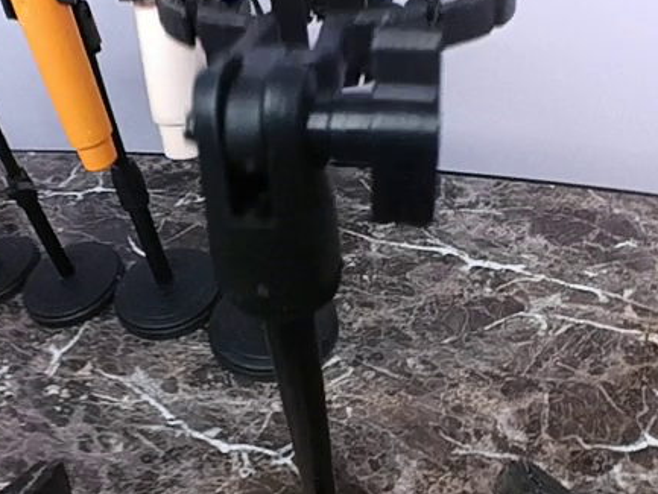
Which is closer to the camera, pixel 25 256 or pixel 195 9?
pixel 195 9

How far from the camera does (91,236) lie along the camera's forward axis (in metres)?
0.556

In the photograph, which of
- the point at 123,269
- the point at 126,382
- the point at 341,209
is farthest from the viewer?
the point at 341,209

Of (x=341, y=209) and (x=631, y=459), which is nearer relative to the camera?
(x=631, y=459)

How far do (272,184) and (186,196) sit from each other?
557 millimetres

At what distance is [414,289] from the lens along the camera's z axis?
0.464m

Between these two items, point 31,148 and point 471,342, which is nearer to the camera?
point 471,342

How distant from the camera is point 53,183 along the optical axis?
0.658m

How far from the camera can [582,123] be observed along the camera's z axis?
54.2 cm

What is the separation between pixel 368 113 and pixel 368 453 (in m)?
0.325

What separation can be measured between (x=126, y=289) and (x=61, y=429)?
149 millimetres

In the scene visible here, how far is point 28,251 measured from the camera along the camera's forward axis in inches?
20.48

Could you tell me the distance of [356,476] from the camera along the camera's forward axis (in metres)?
0.334

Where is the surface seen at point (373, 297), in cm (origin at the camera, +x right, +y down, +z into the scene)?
(3.9, 4.4, 46.1)

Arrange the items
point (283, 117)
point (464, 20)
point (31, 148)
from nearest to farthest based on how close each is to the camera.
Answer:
point (283, 117) → point (464, 20) → point (31, 148)

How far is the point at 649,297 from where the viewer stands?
0.428 metres

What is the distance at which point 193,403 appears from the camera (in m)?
0.384

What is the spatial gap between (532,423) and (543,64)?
37.1cm

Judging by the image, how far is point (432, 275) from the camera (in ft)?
1.556

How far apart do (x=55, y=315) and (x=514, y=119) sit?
531 millimetres

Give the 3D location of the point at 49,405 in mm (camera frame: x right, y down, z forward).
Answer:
(-234, 136, 383)

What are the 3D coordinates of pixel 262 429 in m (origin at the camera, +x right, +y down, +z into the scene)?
(-0.048, 0.134, 0.366)

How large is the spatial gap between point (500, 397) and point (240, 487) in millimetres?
201
